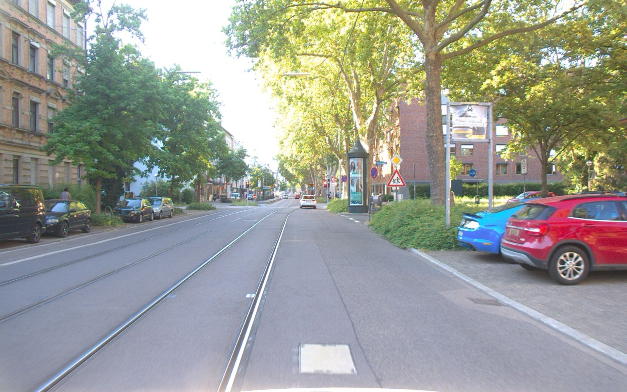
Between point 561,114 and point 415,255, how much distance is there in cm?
1790

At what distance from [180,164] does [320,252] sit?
3151cm

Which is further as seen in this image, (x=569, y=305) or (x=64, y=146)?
(x=64, y=146)

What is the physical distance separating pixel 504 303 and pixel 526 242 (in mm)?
1884

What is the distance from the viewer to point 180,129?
53.7m

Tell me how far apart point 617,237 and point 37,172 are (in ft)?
108

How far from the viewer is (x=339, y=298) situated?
7.71m

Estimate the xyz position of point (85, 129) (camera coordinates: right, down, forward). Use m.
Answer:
(-11.18, -2.91, 25.30)

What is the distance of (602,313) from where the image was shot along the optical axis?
23.6 ft

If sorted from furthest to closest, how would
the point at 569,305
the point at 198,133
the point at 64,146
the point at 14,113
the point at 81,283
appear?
the point at 198,133 > the point at 14,113 > the point at 64,146 > the point at 81,283 > the point at 569,305

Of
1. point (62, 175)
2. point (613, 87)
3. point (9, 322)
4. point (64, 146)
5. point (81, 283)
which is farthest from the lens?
point (62, 175)

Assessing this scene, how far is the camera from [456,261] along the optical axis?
12295mm

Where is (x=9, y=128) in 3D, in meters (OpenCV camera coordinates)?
(-17.08, -3.39, 29.11)

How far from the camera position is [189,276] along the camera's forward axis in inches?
384

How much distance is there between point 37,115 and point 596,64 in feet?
103

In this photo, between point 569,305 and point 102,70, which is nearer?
point 569,305

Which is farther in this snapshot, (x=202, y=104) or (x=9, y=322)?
(x=202, y=104)

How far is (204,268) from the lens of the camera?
35.5 feet

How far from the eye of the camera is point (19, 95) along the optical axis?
31.0 metres

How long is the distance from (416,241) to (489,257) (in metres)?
2.96

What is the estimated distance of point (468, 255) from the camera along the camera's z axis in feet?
43.1

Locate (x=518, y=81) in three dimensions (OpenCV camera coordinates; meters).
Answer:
(11.23, -5.96, 29.71)

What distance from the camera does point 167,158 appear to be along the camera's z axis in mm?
41504
